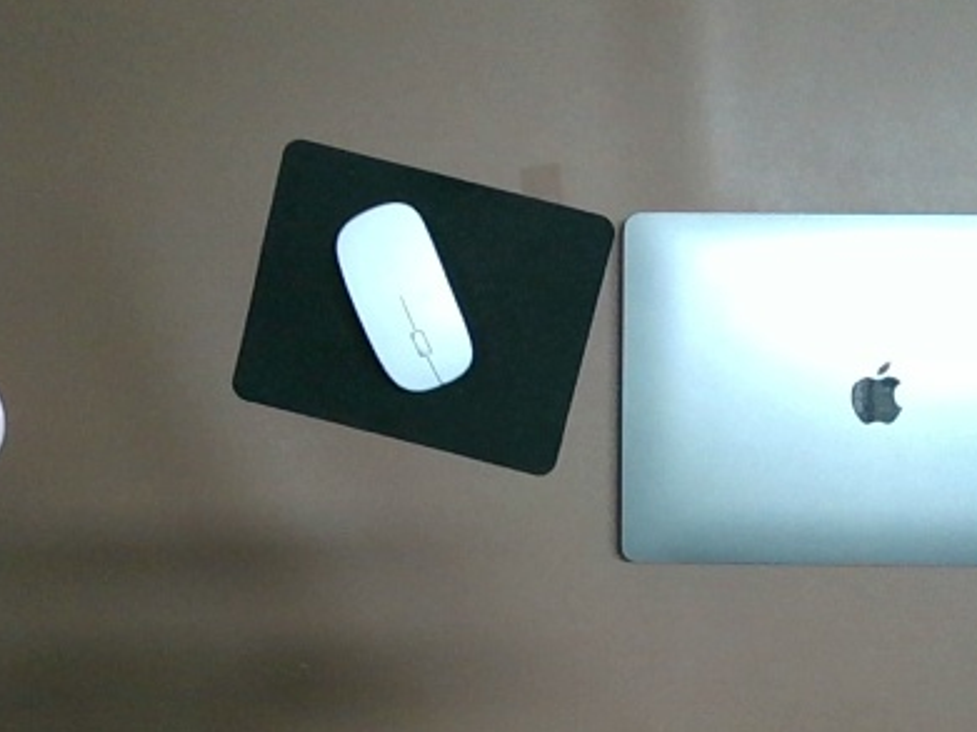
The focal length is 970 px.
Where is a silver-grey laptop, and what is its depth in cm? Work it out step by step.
Location: (855, 388)
Edge pixels: (875, 564), (877, 216)
Size in pixels = √((877 − 875)² + (564 − 216)²) = 348 px
Real size ≈ 20.9 cm
Distance = focal length × real size / size in pixels = 970 × 20.9 / 348 = 58.3 cm
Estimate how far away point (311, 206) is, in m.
0.587
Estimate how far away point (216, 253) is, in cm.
59.3
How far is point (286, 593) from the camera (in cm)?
61.7
